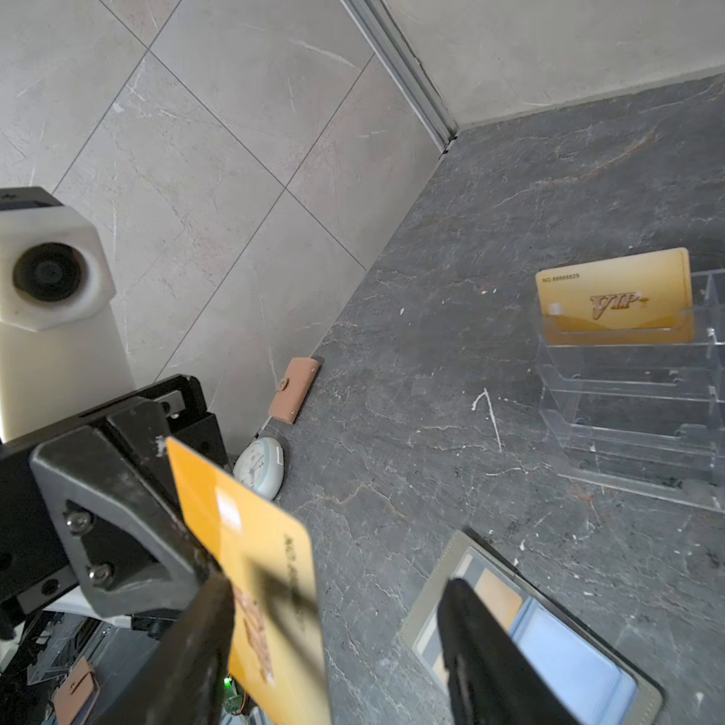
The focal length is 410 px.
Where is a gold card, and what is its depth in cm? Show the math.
Position in the image: (626, 293)
Endpoints: (611, 259), (619, 343)
Size in the image = √((619 - 611)² + (343 - 259)²) = 84 px
Real size ≈ 5.4 cm
Distance = focal length × real size / size in the image = 410 × 5.4 / 84 = 26.4 cm
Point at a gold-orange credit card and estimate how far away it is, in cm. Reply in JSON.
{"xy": [255, 539], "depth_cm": 8.5}
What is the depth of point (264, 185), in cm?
66.9
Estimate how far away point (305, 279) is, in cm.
75.0
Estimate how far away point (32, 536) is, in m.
0.140
